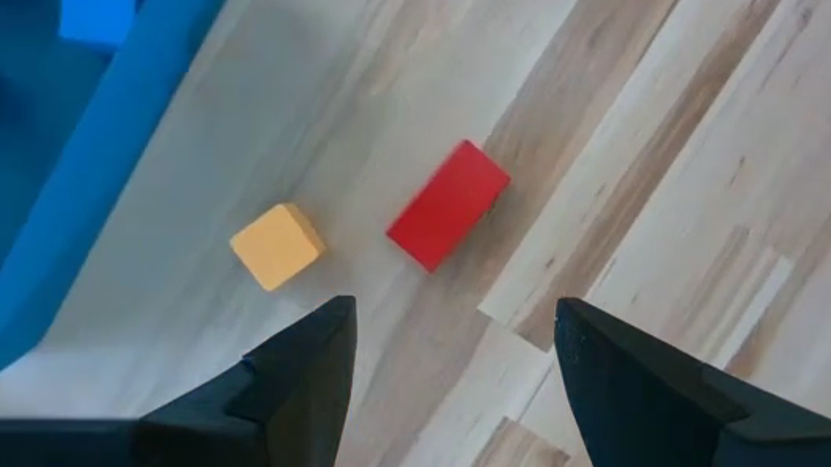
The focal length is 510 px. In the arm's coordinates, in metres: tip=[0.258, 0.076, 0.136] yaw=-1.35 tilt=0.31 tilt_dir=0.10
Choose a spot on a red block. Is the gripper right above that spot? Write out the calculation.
Red block: at (447, 205)
Where the gripper would land: (430, 262)
Error right in the image ≈ 0.008 m
Error up in the image ≈ 0.028 m
Image right, in the arm's axes = (cos(yaw), sin(yaw)) = (cos(-1.35), sin(-1.35)) = (0.219, -0.976)
Image up, in the arm's axes = (-sin(yaw), cos(yaw)) = (0.976, 0.219)
Move = error right × image right + error up × image up = 0.008 × (0.219, -0.976) + 0.028 × (0.976, 0.219) = (0.029, -0.002) m
Target = tip + move = (0.258, 0.076) + (0.029, -0.002) = (0.287, 0.074) m
Length of the move = √(0.029² + (-0.002)²) = 0.029 m
Lined up (within 0.02 m)? 0.029 ≥ 0.02, so no
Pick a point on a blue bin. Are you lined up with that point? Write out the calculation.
Blue bin: at (54, 183)
Where the gripper would land: (430, 262)
Error right in the image ≈ -0.140 m
Error up in the image ≈ 0.035 m
Image right, in the arm's axes = (cos(yaw), sin(yaw)) = (cos(-1.35), sin(-1.35)) = (0.219, -0.976)
Image up, in the arm's axes = (-sin(yaw), cos(yaw)) = (0.976, 0.219)
Move = error right × image right + error up × image up = -0.140 × (0.219, -0.976) + 0.035 × (0.976, 0.219) = (0.003, 0.144) m
Target = tip + move = (0.258, 0.076) + (0.003, 0.144) = (0.261, 0.220) m
Length of the move = √(0.003² + 0.144²) = 0.144 m
Lined up (within 0.02 m)? 0.144 ≥ 0.02, so no
